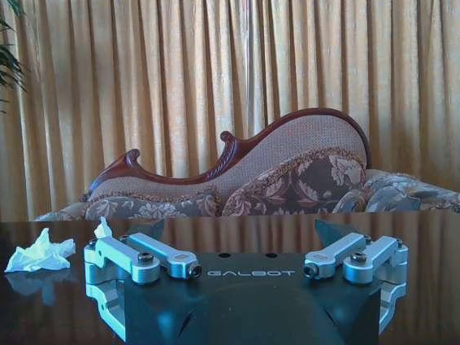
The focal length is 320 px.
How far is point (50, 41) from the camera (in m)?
2.410
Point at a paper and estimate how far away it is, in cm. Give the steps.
Location: (40, 252)
Endpoints: (40, 233), (40, 269)
Size in the image = 269 - 233 = 36 px
True size ~ 4.9 cm
Distance = focal length * true size / size in the image = 320 * 4.9 / 36 = 43.6 cm
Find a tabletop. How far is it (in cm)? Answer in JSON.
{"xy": [423, 280], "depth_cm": 37.6}
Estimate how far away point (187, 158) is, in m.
2.397
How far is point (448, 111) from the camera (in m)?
2.285
